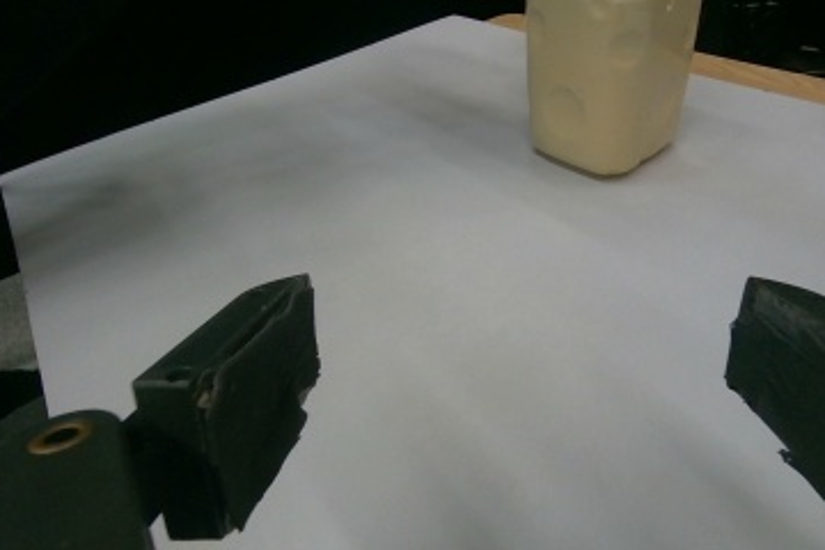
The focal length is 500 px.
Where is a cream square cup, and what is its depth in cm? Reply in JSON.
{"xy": [606, 79], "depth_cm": 27.3}
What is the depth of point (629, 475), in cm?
18.2
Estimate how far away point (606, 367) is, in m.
0.217
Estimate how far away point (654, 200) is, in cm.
30.1
